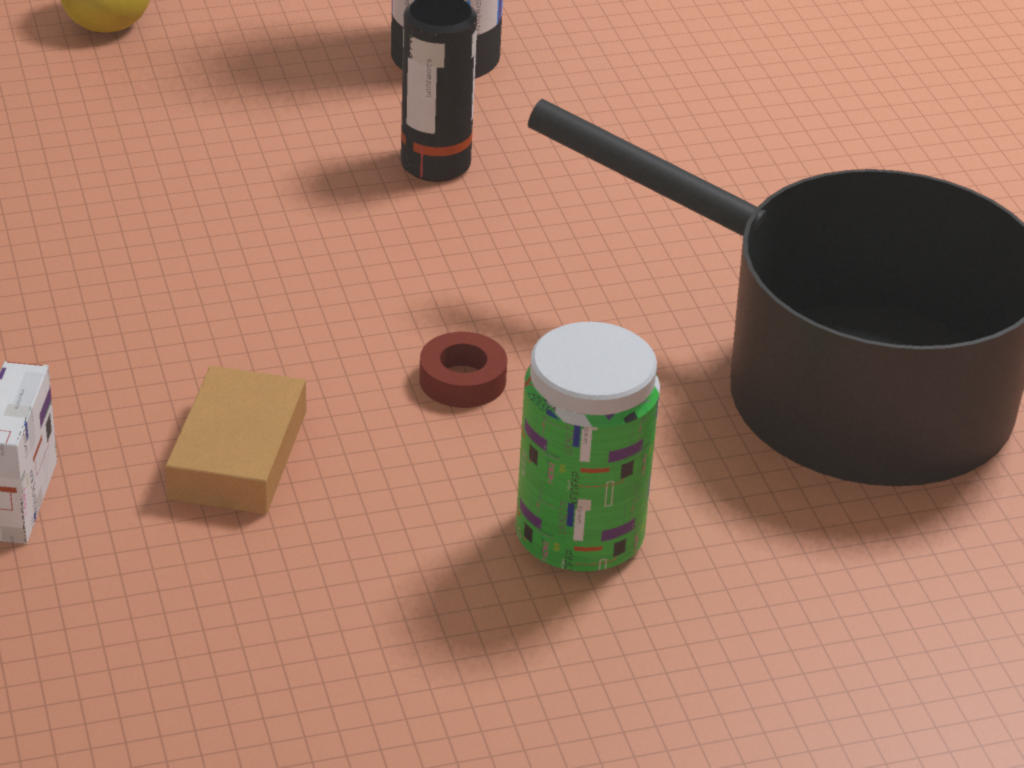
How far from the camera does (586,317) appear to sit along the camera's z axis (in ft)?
5.84

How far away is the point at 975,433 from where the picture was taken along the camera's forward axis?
1.64m

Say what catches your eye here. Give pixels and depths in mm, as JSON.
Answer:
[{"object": "can", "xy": [438, 88], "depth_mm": 1846}, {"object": "box", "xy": [236, 440], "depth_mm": 1613}]

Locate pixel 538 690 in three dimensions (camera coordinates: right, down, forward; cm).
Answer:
(1.6, 18.0, 149.2)

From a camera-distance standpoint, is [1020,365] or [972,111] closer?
[1020,365]

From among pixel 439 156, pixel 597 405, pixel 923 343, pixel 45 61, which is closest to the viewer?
pixel 597 405

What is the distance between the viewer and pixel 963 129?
78.41 inches

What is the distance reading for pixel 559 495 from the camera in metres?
1.53

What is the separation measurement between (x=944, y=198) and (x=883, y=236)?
5.4cm

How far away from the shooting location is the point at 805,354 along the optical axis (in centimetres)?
161.0

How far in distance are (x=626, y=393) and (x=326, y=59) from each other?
0.64m

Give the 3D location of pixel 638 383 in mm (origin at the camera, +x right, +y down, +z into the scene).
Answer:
(74, 0, 1496)

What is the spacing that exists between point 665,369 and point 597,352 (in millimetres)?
226

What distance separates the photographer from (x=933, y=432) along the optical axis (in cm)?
162.4

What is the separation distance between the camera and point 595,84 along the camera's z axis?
6.625 feet

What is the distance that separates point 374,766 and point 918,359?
0.43m

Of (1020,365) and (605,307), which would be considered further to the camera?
(605,307)

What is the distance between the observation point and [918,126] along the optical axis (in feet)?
6.54
